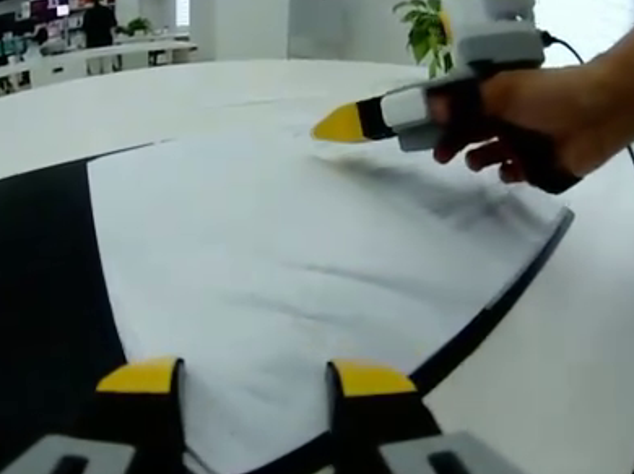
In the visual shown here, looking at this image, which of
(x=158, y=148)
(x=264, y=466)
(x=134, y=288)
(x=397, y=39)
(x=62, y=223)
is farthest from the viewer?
(x=397, y=39)

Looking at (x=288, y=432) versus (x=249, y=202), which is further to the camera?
(x=249, y=202)

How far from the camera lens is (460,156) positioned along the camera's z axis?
1.088 ft

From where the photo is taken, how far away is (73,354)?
0.111 m

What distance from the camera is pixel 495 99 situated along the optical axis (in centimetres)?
17.6

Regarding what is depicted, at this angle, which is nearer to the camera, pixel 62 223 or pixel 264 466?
pixel 264 466

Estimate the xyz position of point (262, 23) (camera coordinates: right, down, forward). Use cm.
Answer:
(-40.2, -182.0, 248.2)

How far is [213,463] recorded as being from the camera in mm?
89

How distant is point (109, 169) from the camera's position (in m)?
0.250

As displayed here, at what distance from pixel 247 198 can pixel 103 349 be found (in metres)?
0.138

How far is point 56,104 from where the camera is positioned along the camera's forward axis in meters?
0.458

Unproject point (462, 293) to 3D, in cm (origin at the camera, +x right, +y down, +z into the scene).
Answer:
(7.6, 3.0, 16.4)

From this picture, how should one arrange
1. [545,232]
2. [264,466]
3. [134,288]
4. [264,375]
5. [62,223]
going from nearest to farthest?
[264,466], [264,375], [134,288], [62,223], [545,232]

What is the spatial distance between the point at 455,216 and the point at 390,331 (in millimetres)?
120

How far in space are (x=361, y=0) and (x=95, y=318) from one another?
343.9 cm

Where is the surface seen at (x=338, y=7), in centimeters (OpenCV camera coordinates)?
(30.6, -218.5, 275.7)

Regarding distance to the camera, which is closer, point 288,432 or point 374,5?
point 288,432

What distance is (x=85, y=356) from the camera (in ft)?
0.368

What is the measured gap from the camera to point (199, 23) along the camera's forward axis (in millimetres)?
2398

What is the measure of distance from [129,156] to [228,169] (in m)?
0.105

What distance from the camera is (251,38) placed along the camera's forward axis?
98.31 inches

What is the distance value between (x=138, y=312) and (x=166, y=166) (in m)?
0.162

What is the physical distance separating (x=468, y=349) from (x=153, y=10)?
758.1 cm
